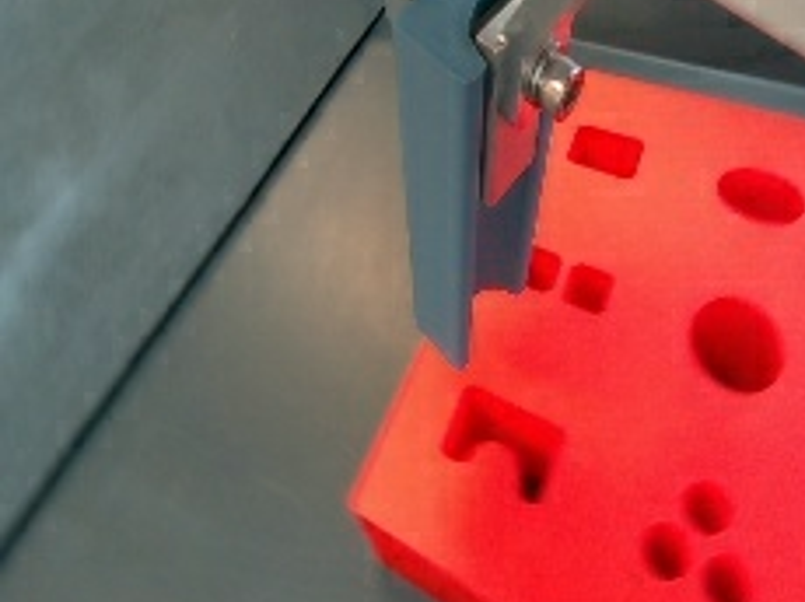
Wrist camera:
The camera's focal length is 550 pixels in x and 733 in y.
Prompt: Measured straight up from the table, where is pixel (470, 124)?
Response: 174mm

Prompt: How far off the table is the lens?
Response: 255mm

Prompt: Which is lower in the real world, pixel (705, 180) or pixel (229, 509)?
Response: pixel (229, 509)

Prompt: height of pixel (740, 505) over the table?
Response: 49mm

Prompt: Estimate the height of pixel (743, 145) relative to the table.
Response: 50mm

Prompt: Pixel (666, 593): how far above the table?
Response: 49mm

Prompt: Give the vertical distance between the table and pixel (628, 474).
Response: 49mm

